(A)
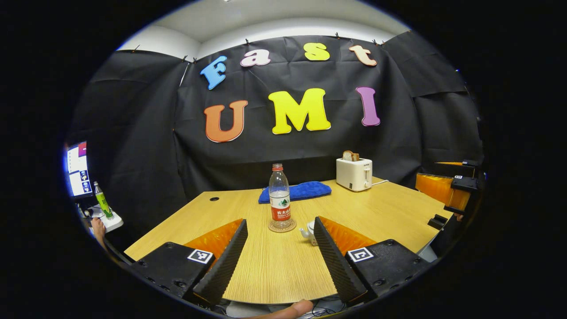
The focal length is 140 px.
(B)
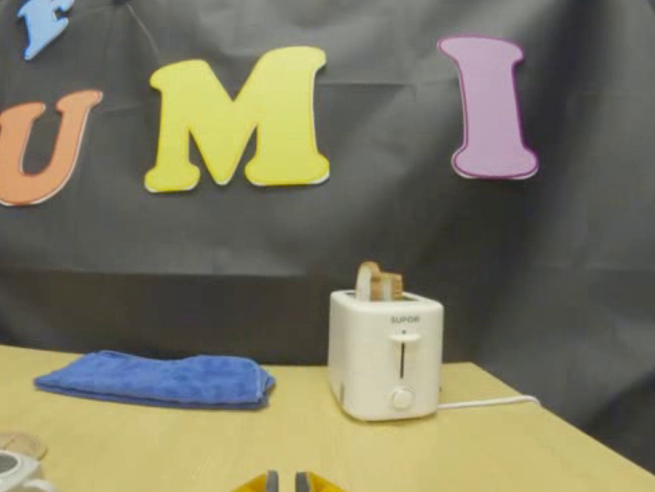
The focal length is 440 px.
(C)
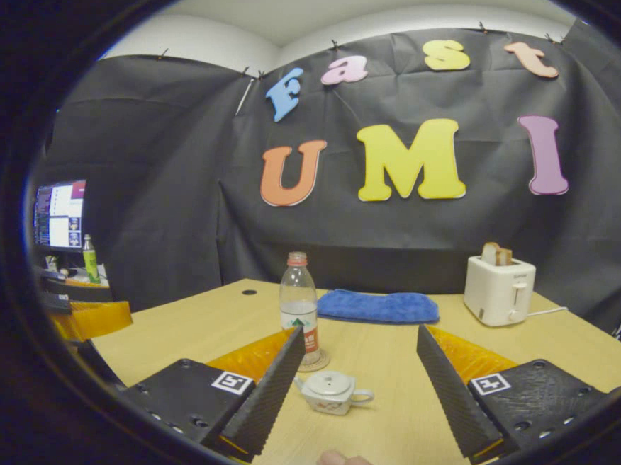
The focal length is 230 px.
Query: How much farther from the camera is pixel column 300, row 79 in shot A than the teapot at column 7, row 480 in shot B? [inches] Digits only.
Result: 22
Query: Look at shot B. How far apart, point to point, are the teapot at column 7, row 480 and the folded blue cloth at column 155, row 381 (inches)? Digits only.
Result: 15
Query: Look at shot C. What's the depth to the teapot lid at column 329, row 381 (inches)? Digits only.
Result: 9
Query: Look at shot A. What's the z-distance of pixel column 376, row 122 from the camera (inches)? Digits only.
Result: 28
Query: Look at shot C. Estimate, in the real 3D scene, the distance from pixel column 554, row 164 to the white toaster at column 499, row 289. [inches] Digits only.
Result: 19
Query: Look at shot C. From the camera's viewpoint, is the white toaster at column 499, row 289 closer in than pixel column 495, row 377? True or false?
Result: false
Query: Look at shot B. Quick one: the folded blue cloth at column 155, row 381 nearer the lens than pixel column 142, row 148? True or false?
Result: true
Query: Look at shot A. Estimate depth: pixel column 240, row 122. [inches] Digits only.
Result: 31
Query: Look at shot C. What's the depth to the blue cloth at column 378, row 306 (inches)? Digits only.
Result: 22
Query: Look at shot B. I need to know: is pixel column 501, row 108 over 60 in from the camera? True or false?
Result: false
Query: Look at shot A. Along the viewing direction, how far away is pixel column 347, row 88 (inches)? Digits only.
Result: 28
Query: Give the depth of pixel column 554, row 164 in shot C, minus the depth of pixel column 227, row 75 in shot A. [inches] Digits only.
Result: -17
